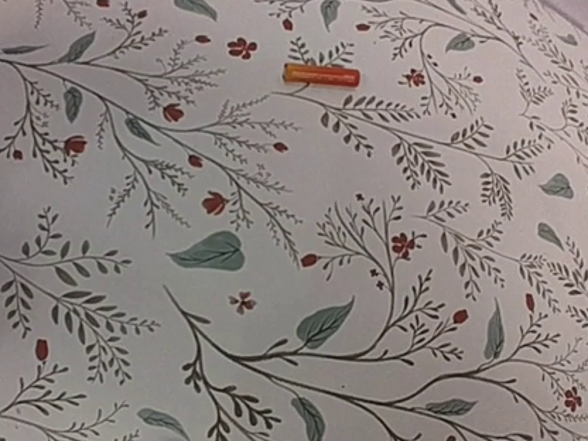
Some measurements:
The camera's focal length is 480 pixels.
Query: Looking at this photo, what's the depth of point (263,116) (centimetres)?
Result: 25.2 centimetres
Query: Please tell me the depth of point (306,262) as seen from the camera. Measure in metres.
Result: 0.227 metres
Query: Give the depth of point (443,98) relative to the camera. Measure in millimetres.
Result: 288 millimetres
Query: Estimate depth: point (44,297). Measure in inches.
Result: 7.6 inches
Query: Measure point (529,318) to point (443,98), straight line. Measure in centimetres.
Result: 14.1 centimetres
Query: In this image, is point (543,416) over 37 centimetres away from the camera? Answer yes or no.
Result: No
